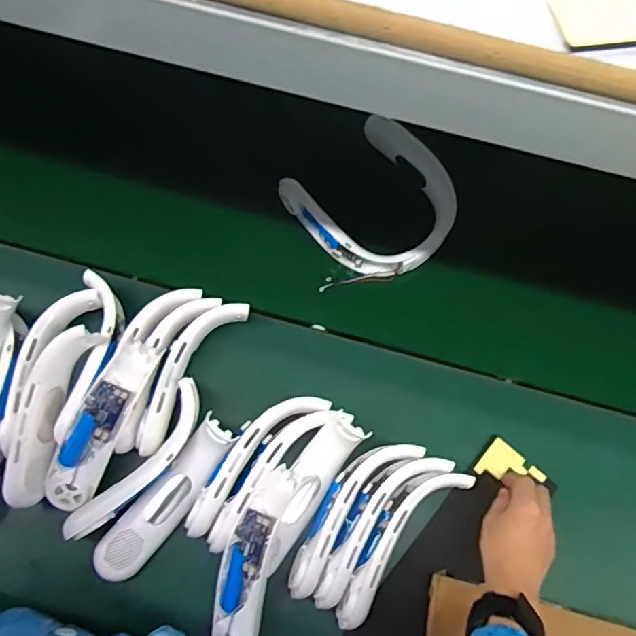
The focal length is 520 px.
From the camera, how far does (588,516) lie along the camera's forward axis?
59.6 centimetres

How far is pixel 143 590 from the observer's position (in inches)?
23.29

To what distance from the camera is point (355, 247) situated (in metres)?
0.650

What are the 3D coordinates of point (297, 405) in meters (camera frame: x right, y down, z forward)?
(-0.022, 0.097, 0.573)

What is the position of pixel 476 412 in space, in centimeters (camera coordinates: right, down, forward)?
(18.9, 11.2, 61.7)

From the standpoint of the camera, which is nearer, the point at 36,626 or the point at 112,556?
the point at 36,626

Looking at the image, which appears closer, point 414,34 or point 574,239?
point 414,34

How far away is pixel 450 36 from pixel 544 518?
459mm

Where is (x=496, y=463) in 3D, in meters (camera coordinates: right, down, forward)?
(0.207, 0.169, 0.602)

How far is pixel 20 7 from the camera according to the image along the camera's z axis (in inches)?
10.60

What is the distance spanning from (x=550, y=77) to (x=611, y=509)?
549mm

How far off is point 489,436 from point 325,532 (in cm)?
22.5

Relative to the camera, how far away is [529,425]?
0.615m

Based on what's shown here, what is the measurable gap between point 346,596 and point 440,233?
0.439 m

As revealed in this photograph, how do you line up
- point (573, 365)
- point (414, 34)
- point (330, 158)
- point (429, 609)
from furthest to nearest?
point (330, 158)
point (573, 365)
point (429, 609)
point (414, 34)

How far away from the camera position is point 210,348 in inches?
24.87

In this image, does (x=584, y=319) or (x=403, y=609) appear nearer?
(x=403, y=609)

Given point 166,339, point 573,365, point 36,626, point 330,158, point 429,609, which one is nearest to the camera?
point 36,626

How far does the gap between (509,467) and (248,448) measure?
0.300 m

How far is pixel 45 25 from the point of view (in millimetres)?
281

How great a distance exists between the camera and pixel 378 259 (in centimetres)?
65.2

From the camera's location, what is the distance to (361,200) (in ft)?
2.928

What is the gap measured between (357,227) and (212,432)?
0.501m
